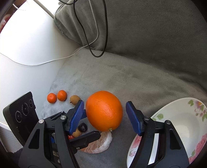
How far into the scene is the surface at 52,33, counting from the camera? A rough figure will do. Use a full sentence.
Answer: From the lens, the surface at 52,33 is about 24 centimetres away.
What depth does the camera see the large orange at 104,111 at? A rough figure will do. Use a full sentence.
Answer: From the lens, the large orange at 104,111 is about 11 centimetres away.
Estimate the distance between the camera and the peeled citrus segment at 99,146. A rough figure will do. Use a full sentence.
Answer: Seen from the camera, the peeled citrus segment at 99,146 lies at a depth of 11 centimetres.
